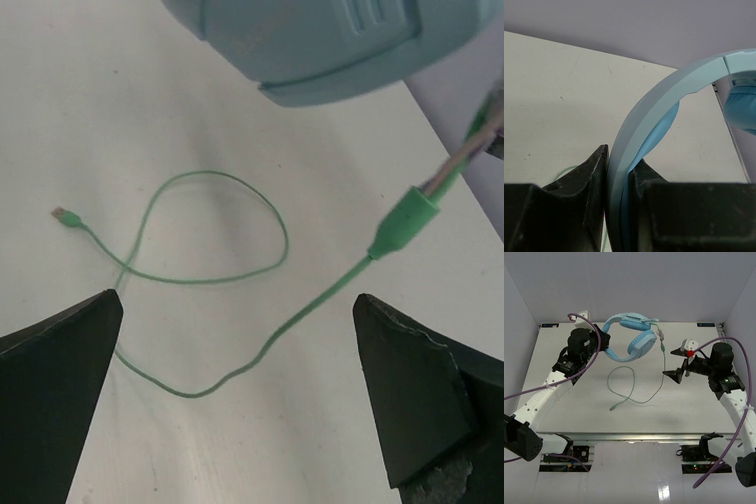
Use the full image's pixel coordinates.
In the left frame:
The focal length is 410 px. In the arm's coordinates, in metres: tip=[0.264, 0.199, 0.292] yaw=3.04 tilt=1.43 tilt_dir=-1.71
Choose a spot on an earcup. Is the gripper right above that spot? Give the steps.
Earcup: pixel (337, 43)
Where the gripper would land: (164, 422)
Offset right in the image ≈ 0.021 m
Offset up in the image ≈ 0.079 m
Image right, in the arm's axes = (cos(yaw), sin(yaw)) = (cos(3.04), sin(3.04)) = (-0.995, 0.101)
Image up, in the arm's axes = (-sin(yaw), cos(yaw)) = (-0.101, -0.995)
Move = offset right × image right + offset up × image up = 0.021 × (-0.995, 0.101) + 0.079 × (-0.101, -0.995) = (-0.029, -0.076) m
Goal = tip + move = (0.264, 0.199) + (-0.029, -0.076) = (0.235, 0.123) m
Distance to move = √((-0.029)² + (-0.076)²) = 0.081 m
Lined up (within 0.02 m)? 0.081 ≥ 0.02, so no
